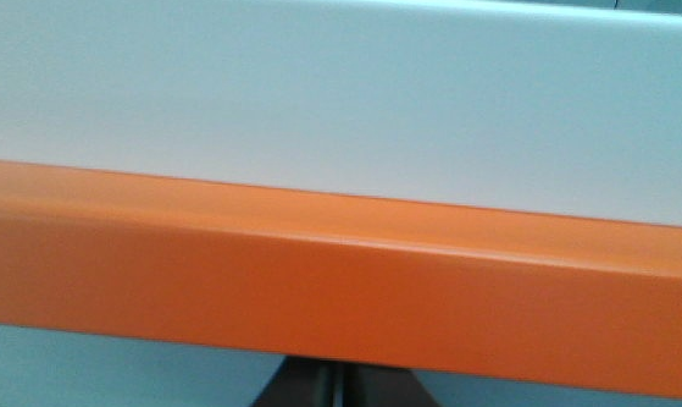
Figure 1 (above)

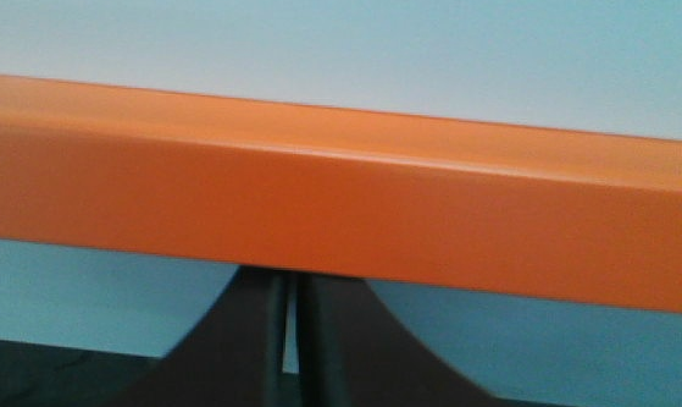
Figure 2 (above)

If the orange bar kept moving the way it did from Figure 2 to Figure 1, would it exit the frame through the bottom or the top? the bottom
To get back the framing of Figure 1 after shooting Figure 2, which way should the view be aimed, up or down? up
